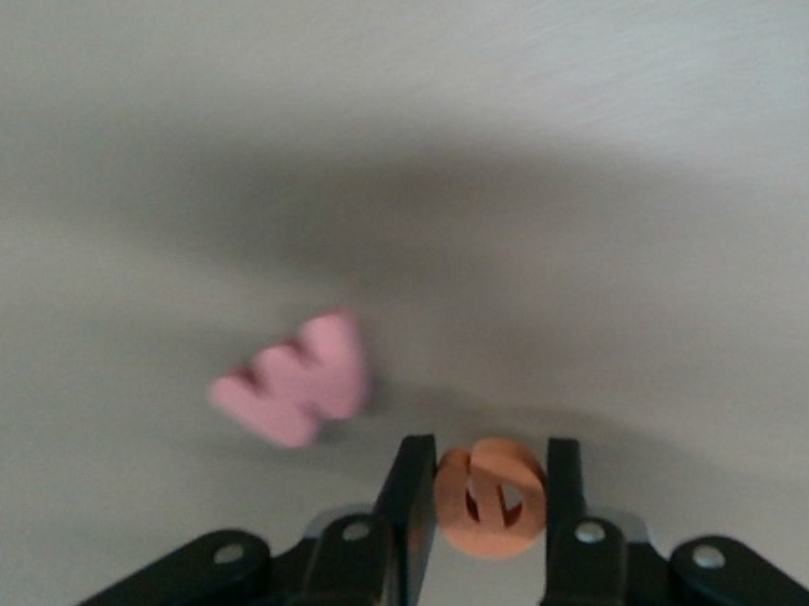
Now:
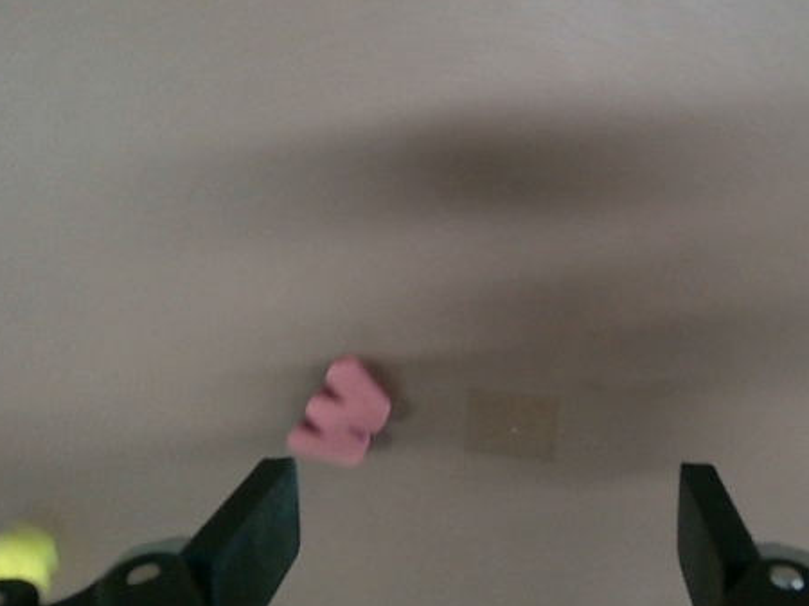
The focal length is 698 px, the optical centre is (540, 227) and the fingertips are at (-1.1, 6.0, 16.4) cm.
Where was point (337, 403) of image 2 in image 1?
[304, 364]
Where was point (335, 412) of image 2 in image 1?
[296, 375]
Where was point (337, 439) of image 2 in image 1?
[281, 409]
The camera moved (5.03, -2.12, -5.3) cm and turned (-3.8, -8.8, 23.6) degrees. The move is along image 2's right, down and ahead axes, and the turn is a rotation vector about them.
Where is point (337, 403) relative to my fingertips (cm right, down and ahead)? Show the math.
Same point in image 1: (304, 364)
Lens distortion: small
With the camera's turn undone = (304, 364) rotated by (3.8, 8.8, -23.6) degrees = (479, 372)
Parallax in x = 479 - 337 = 142 px
Pixels from centre = 479 - 540 = -61 px
Depth = (focal length * move right - pixels from centre * move ahead) / parallax = (698 * 5.03 - (-61) * (-5.3)) / 142 = (3510.94 - 323.3) / 142 = 3187.64 / 142 = 22.4 cm
Right of the camera = (x - centre x) * depth / focal length = (337 - 540) * 22.4 / 698 = -6.5 cm
Down from the camera = (y - centre y) * depth / focal length = (403 - 227) * 22.4 / 698 = 5.6 cm
From the fingertips = (right, down, depth) - fingertips = (-6.5, 5.6, 22.4) - (-1.1, 6.0, 16.4) = (-5.4, -0.4, 6.0) cm
Between the fingers? no
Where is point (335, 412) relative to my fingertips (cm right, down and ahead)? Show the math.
Same point in image 1: (296, 375)
Lens distortion: small
With the camera's turn undone = (296, 375) rotated by (3.8, 8.8, -23.6) degrees = (476, 384)
Parallax in x = 476 - 335 = 141 px
Pixels from centre = 476 - 540 = -64 px
Depth = (focal length * move right - pixels from centre * move ahead) / parallax = (698 * 5.03 - (-64) * (-5.3)) / 141 = (3510.94 - 339.2) / 141 = 3171.74 / 141 = 22.5 cm
Right of the camera = (x - centre x) * depth / focal length = (335 - 540) * 22.5 / 698 = -6.6 cm
Down from the camera = (y - centre y) * depth / focal length = (412 - 227) * 22.5 / 698 = 6.0 cm
From the fingertips = (right, down, depth) - fingertips = (-6.6, 6.0, 22.5) - (-1.1, 6.0, 16.4) = (-5.5, 0.0, 6.1) cm
Between the fingers? no
